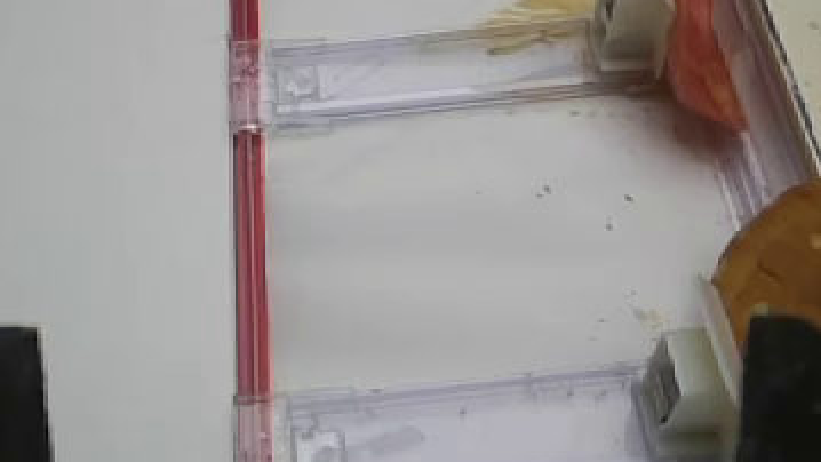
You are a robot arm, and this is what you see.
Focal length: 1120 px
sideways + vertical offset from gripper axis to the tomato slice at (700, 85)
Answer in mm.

It's 102 millimeters to the right and 45 millimeters down in the gripper's frame.

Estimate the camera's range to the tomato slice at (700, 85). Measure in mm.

Close to 359 millimeters.

